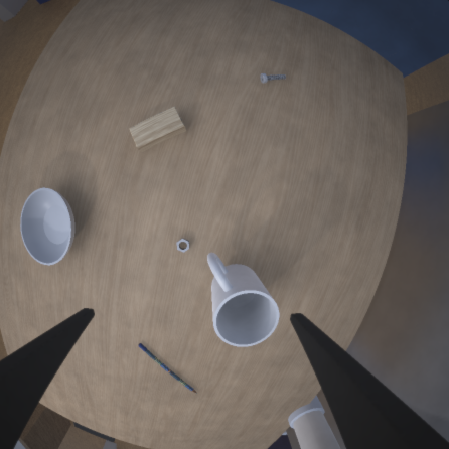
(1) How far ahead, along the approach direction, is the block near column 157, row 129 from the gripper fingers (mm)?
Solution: Around 169 millimeters to go.
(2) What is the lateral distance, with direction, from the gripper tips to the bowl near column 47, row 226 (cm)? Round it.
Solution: Something like 25 centimeters left.
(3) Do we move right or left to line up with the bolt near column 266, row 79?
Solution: For the bolt near column 266, row 79, it's right.
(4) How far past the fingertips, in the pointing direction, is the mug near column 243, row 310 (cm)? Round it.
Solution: Approx. 17 centimeters.
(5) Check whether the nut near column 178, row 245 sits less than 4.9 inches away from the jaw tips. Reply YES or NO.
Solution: NO
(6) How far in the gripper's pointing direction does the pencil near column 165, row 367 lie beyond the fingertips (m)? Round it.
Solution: Around 0.17 meters to go.
